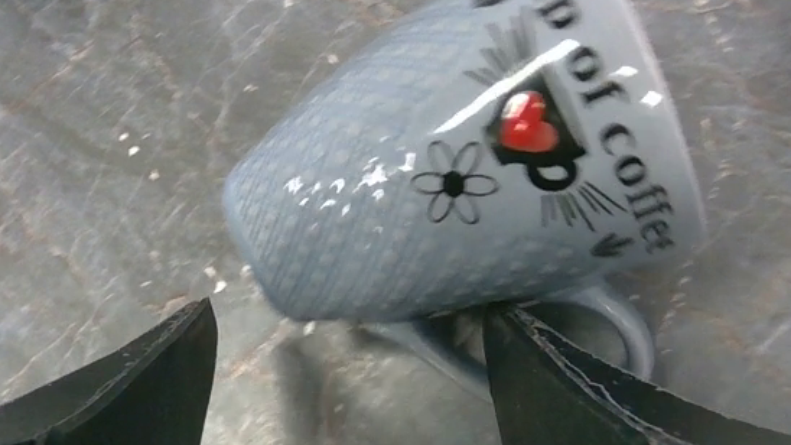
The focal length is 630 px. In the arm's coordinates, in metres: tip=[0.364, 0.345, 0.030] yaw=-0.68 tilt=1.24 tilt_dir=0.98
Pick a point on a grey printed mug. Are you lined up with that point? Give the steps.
Grey printed mug: at (471, 179)
Where the gripper would land if it went straight down: (348, 313)
Gap right in the image ~ 0.033 m
Gap up in the image ~ 0.013 m
Image right, in the arm's axes = (cos(yaw), sin(yaw)) = (cos(-0.68), sin(-0.68)) = (0.778, -0.629)
Image up, in the arm's axes = (-sin(yaw), cos(yaw)) = (0.629, 0.778)
Move = gap right * image right + gap up * image up = 0.033 * (0.778, -0.629) + 0.013 * (0.629, 0.778) = (0.034, -0.011) m
Target = tip + move = (0.364, 0.345) + (0.034, -0.011) = (0.398, 0.334) m
Length of the move = sqrt(0.034**2 + (-0.011)**2) = 0.036 m
Lined up (within 0.02 m)? 0.036 >= 0.02, so no
